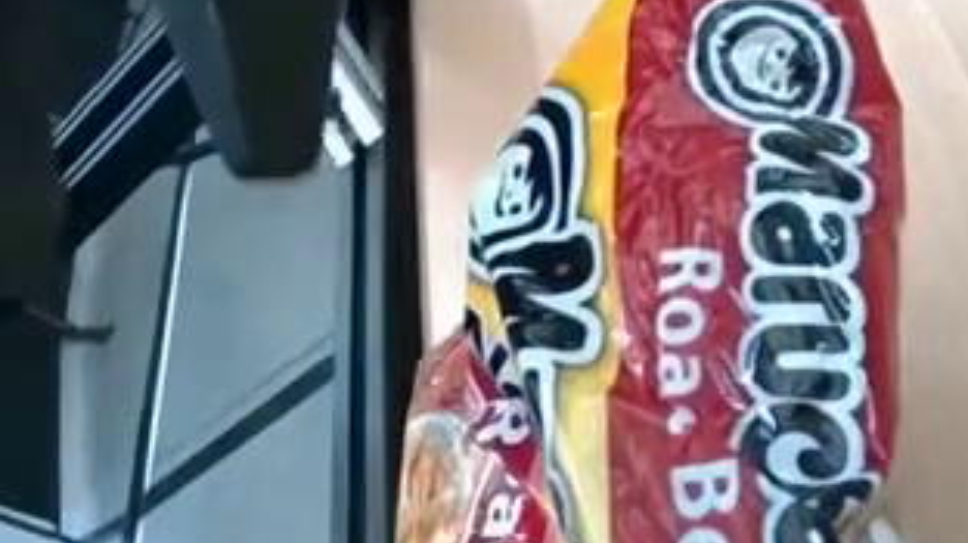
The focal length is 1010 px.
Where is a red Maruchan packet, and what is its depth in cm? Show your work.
Pixel: (687, 206)
Edge pixels: (537, 425), (894, 418)
Apparent size = √((894 - 537)² + (425 - 418)²) = 357 px
Physical size ≈ 3.0 cm
Distance = focal length × physical size / apparent size = 1010 × 3.0 / 357 = 8.5 cm
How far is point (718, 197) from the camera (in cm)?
8.7
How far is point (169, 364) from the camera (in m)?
2.38
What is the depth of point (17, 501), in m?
2.32
